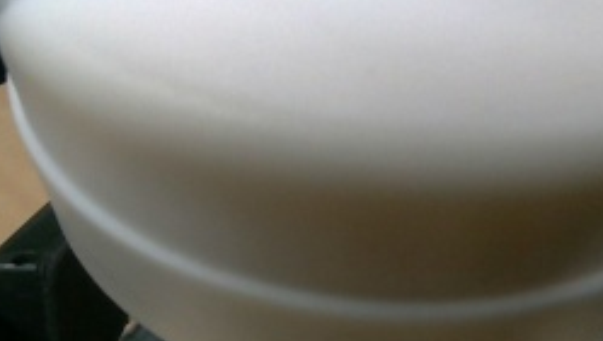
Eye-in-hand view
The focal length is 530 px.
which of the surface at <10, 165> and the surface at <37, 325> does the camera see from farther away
The surface at <10, 165>
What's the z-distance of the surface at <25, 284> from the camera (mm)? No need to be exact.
Around 66 mm
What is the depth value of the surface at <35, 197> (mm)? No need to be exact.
Around 369 mm
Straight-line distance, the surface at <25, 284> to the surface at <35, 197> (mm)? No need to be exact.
Around 341 mm
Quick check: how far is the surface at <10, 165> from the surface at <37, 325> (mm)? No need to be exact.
Around 385 mm
